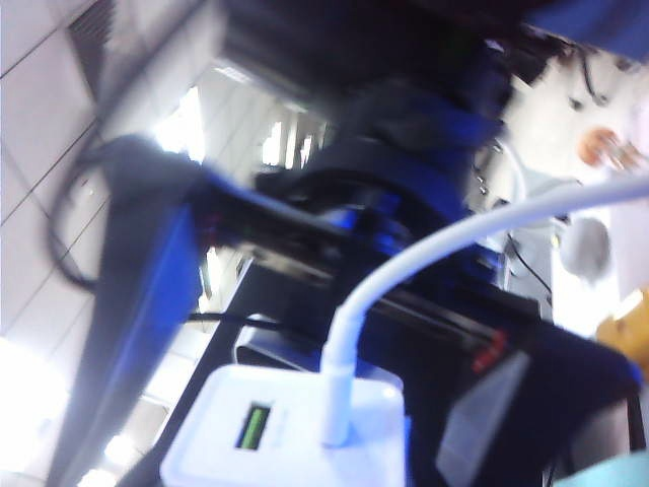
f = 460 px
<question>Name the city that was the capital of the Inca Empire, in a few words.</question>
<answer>Cusco, in present-day Peru</answer>
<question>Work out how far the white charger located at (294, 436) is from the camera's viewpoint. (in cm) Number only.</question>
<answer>9.1</answer>
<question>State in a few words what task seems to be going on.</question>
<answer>Plugging in or unplugging a charger cable</answer>
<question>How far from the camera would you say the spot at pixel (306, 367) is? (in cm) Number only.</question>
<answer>20.4</answer>
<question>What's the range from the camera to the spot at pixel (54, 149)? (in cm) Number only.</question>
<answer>204.2</answer>
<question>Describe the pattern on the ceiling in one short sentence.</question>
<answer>The ceiling has a grid of thin dark lines between pale panels.</answer>
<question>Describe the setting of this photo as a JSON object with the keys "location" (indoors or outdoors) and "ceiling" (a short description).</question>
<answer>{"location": "indoors", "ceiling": "pale panels with bright lights"}</answer>
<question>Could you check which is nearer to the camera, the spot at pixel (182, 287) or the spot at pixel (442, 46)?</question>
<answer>spot at pixel (182, 287)</answer>
